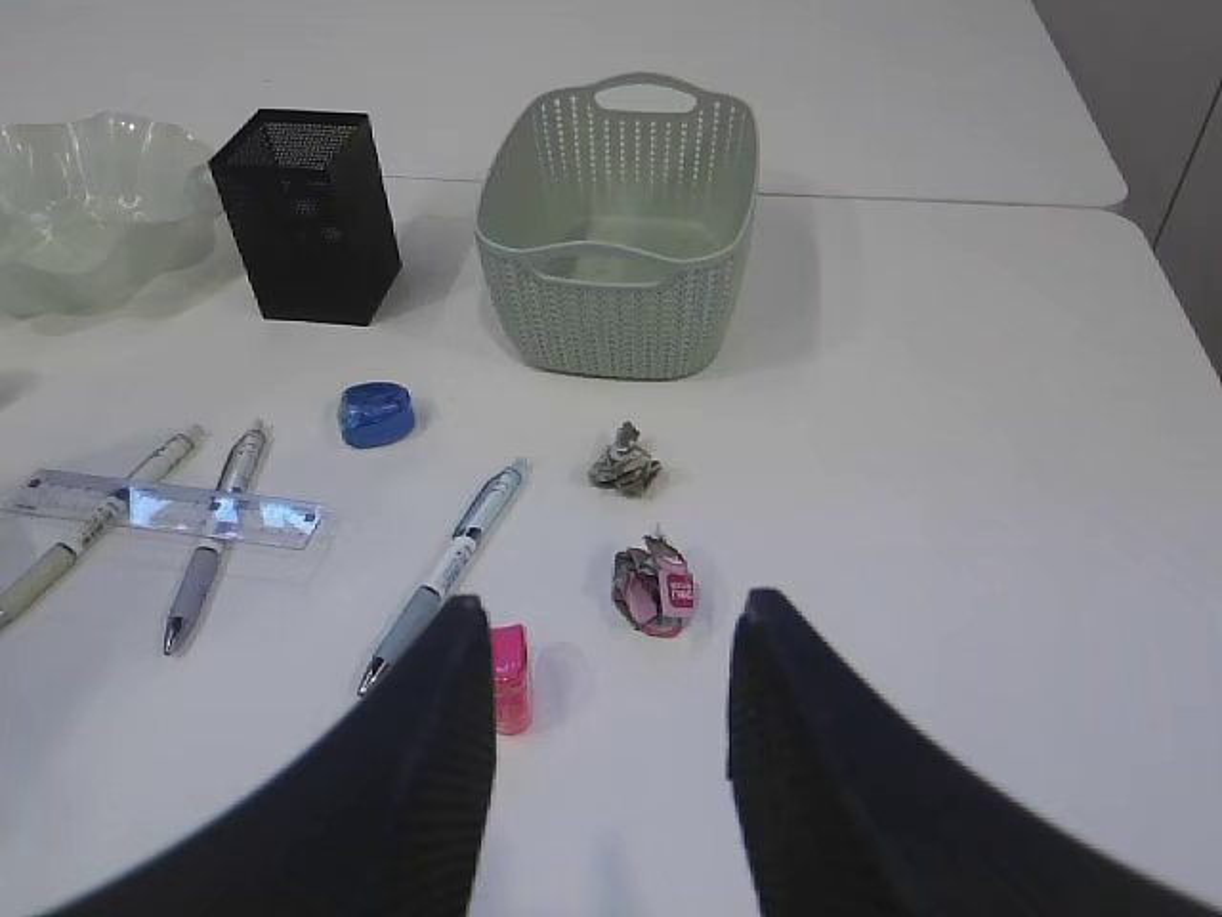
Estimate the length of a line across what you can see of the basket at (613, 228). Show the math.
Actual size ≈ 15.9 cm
Edge pixels: (479, 207), (748, 240)
Apparent size = √((748 − 479)² + (240 − 207)²) = 271 px
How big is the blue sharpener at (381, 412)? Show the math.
Actual size ≈ 3.8 cm
Edge pixels: (340, 421), (411, 406)
Apparent size = √((411 − 340)² + (421 − 406)²) = 73 px
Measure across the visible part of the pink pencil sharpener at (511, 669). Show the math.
Actual size ≈ 4.5 cm
Edge pixels: (509, 627), (515, 734)
Apparent size = √((515 − 509)² + (734 − 627)²) = 107 px
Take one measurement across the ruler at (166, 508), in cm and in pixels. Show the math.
Actual size ≈ 16.5 cm
Edge pixels: (15, 490), (317, 526)
Apparent size = √((317 − 15)² + (526 − 490)²) = 304 px
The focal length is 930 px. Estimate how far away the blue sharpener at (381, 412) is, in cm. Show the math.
Depth = focal length × actual size / apparent size = 930 × 3.8 / 73 = 48.4 cm
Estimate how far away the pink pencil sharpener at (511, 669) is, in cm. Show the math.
Depth = focal length × actual size / apparent size = 930 × 4.5 / 107 = 39.1 cm
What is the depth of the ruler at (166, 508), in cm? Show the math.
Depth = focal length × actual size / apparent size = 930 × 16.5 / 304 = 50.5 cm
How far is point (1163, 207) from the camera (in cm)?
122.1
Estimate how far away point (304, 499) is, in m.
0.490
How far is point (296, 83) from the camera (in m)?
0.876
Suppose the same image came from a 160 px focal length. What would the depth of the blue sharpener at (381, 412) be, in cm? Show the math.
Depth = focal length × actual size / apparent size = 160 × 3.8 / 73 = 8.3 cm
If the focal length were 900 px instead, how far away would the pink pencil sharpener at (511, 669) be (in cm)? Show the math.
Depth = focal length × actual size / apparent size = 900 × 4.5 / 107 = 37.9 cm
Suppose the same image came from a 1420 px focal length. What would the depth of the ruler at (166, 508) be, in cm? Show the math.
Depth = focal length × actual size / apparent size = 1420 × 16.5 / 304 = 77.1 cm
